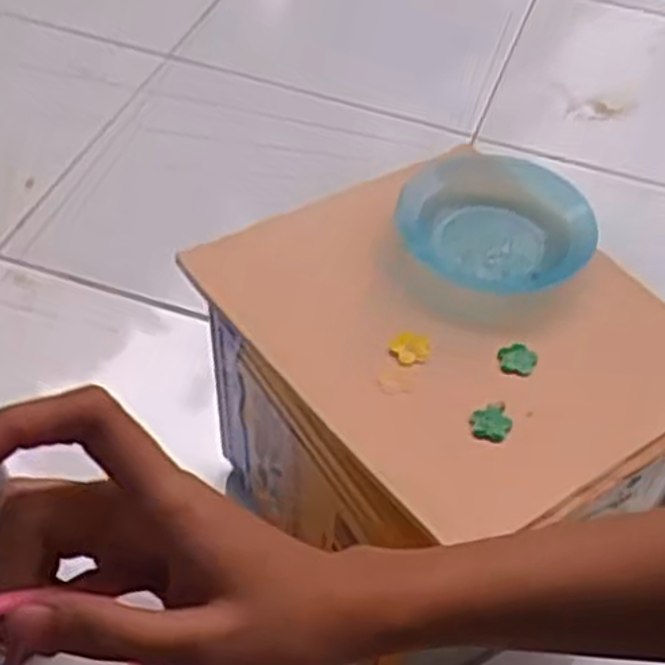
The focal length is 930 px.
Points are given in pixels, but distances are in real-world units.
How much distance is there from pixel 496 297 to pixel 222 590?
0.351 m

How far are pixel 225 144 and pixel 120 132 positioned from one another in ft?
0.408

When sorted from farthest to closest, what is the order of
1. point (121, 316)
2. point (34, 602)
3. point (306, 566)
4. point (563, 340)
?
point (121, 316) > point (563, 340) > point (306, 566) > point (34, 602)

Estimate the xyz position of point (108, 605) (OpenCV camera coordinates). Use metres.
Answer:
(-0.062, 0.075, 0.253)

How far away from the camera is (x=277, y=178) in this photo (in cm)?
118.5

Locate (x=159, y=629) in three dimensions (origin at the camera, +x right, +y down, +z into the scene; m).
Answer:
(-0.048, 0.083, 0.254)

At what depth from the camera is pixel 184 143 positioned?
1.177 metres

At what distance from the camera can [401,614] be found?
30.0 cm

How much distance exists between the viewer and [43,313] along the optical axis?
92.3cm

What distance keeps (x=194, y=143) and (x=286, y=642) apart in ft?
3.185

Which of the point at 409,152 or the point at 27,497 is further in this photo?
the point at 409,152

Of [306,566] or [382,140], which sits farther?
[382,140]

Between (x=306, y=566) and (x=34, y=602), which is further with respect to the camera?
(x=306, y=566)

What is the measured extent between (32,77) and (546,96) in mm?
611

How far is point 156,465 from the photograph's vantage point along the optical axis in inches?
10.21

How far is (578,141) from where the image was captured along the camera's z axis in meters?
1.096

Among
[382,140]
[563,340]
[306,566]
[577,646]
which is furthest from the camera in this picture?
[382,140]

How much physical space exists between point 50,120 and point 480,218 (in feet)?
2.375

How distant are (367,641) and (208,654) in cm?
5.9

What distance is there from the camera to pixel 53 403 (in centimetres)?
25.4

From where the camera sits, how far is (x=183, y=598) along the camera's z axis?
0.260 meters

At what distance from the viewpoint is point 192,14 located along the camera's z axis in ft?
5.035

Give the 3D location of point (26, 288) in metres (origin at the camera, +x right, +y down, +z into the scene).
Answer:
(-0.289, -0.039, 0.910)
